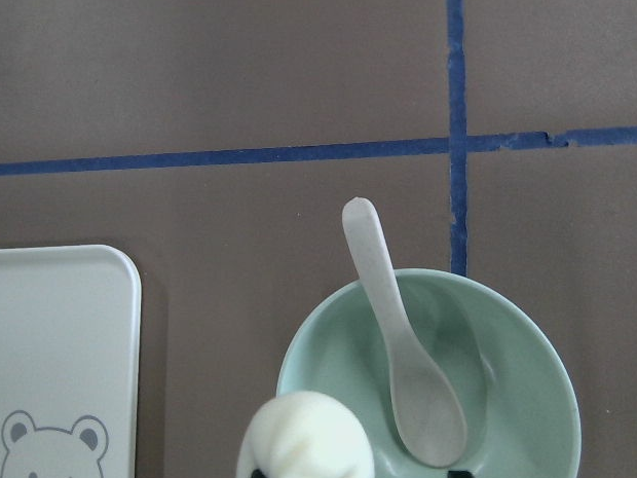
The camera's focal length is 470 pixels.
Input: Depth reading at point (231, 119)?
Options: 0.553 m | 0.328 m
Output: 0.328 m
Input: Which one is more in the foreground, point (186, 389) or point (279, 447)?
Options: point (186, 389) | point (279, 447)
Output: point (279, 447)
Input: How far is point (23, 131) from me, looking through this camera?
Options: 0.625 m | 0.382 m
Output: 0.382 m
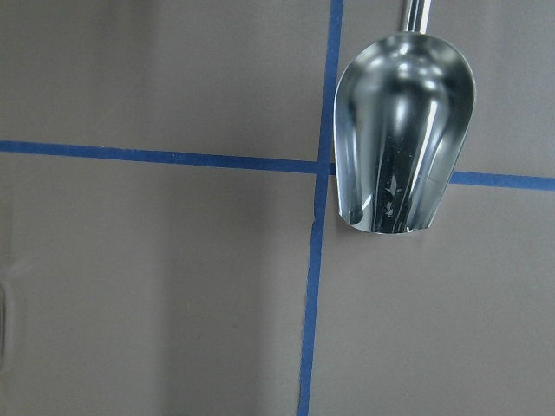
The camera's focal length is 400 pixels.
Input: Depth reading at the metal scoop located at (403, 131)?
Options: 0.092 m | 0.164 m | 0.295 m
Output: 0.295 m
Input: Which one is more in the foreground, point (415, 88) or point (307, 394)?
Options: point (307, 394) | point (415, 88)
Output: point (415, 88)
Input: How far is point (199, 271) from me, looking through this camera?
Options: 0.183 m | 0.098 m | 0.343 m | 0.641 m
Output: 0.343 m
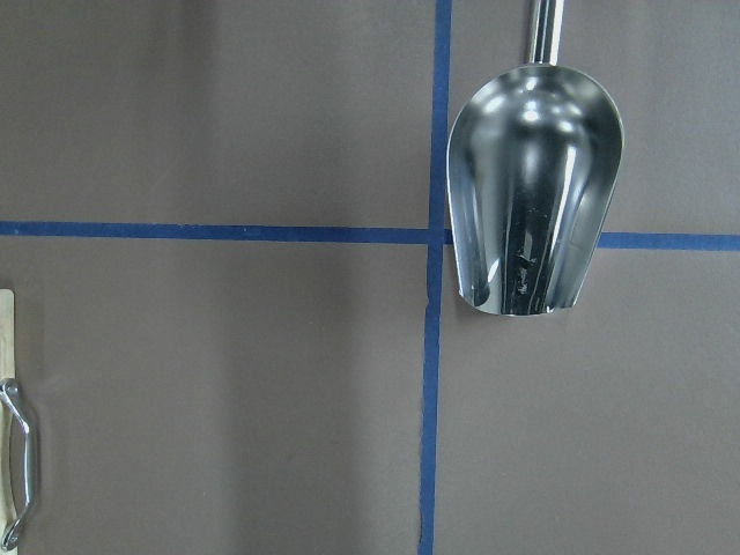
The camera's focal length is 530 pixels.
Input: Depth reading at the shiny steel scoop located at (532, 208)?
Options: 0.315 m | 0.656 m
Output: 0.315 m
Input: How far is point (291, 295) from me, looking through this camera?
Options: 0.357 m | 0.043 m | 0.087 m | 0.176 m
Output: 0.357 m
